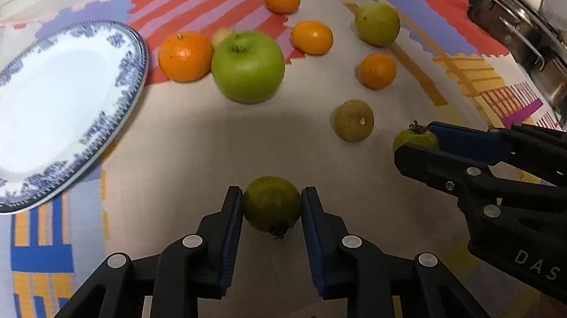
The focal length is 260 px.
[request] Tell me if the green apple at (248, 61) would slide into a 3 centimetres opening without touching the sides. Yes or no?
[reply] No
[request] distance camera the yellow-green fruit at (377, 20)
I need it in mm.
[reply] 226 millimetres
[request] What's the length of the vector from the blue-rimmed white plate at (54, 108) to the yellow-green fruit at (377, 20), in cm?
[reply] 31.1 centimetres
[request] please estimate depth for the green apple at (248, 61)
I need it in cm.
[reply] 15.1 centimetres
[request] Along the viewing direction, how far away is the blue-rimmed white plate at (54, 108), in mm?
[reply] 155 millimetres
